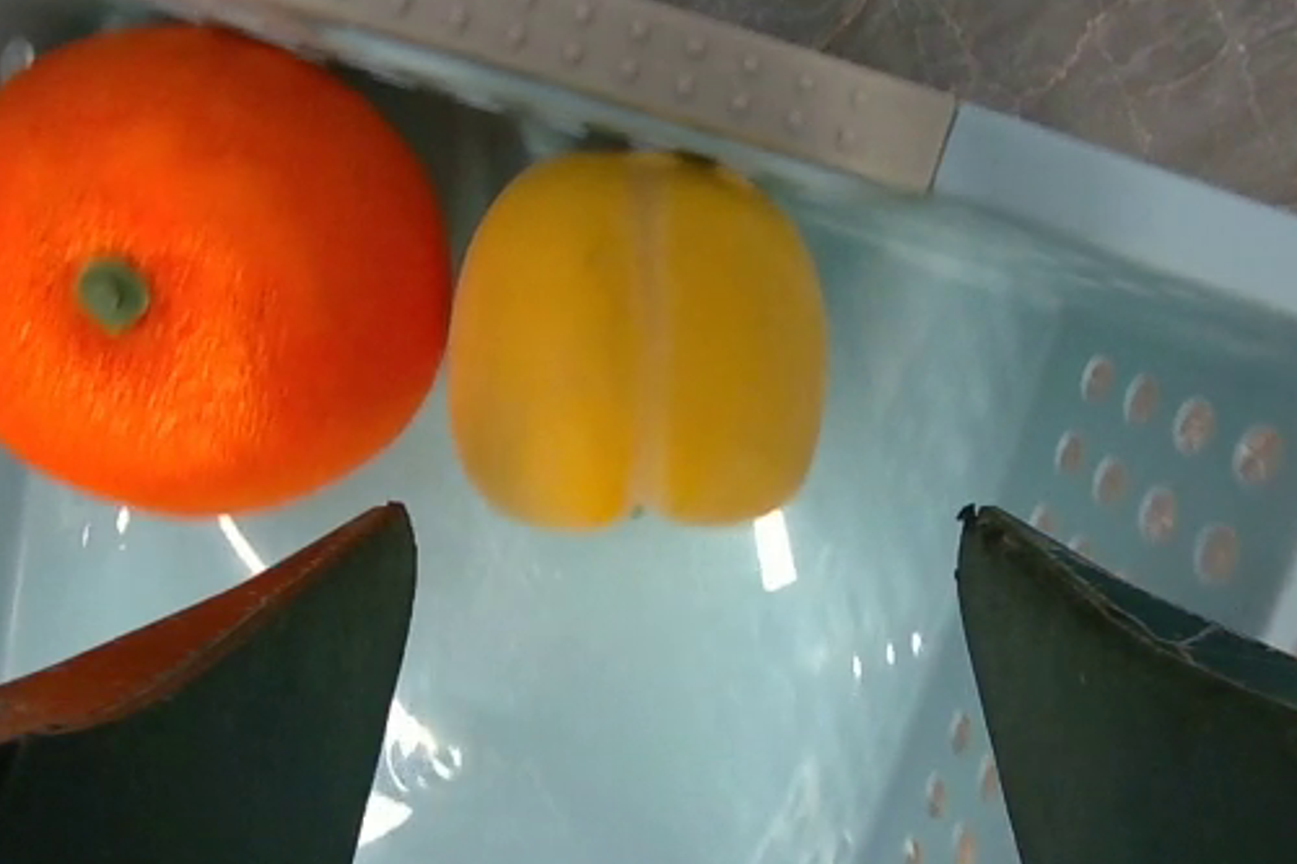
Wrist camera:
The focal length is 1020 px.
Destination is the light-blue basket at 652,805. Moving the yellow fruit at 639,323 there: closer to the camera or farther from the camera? farther
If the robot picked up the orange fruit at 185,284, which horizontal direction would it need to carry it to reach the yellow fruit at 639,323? right
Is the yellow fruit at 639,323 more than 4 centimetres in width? yes
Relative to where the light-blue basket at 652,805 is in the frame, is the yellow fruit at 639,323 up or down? up
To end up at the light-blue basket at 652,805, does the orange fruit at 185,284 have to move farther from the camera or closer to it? farther
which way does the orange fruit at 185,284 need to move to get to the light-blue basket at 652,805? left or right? right
